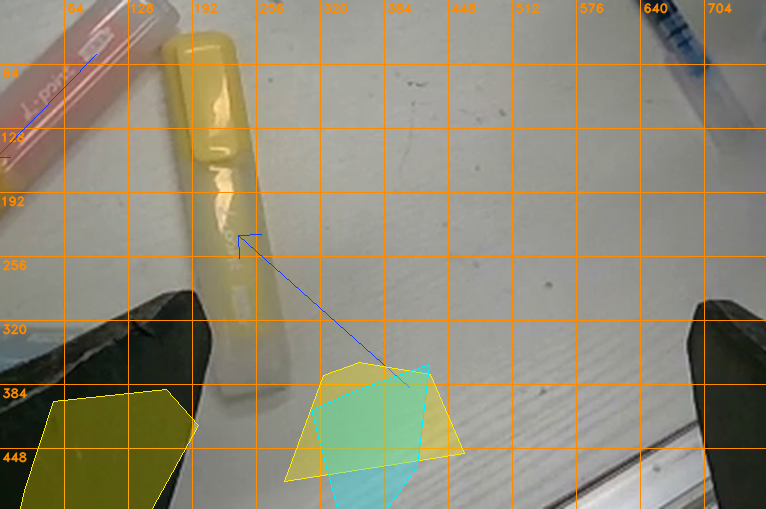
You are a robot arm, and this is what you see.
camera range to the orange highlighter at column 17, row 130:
26.9 cm
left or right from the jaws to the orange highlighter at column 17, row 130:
Left
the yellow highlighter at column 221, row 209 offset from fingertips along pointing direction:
9.9 cm
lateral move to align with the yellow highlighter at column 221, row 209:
Left 7.6 cm
